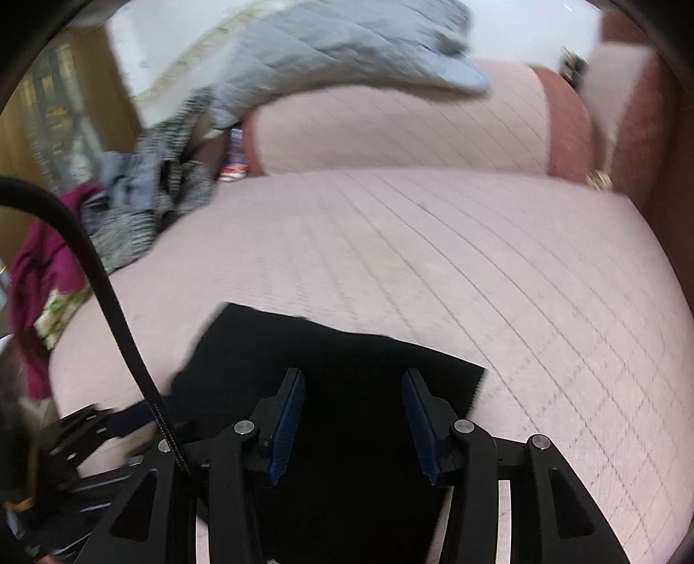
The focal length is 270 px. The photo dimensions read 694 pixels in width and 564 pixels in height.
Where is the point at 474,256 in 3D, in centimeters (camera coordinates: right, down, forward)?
(12.3, -4.9, 23.4)

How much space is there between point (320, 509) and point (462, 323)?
0.162m

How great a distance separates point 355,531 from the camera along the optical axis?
4.08 inches

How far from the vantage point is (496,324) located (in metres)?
0.184

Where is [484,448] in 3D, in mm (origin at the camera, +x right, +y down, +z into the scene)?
(40, 41, 62)

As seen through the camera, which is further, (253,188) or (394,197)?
(253,188)

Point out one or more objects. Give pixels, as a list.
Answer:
- pants [338,359]
- magenta garment [39,260]

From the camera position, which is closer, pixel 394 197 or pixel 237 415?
pixel 237 415

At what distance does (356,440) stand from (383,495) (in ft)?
0.115

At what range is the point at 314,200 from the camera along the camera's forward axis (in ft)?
1.256

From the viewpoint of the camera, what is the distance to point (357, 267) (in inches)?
10.28

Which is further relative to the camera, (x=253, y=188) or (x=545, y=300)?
(x=253, y=188)

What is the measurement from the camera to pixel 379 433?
0.406ft

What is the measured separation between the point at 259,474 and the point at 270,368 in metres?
0.090

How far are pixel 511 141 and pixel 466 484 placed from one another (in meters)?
0.475

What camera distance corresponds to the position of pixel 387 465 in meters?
0.119

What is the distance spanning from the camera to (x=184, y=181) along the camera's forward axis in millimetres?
523

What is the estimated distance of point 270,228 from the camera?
0.357m
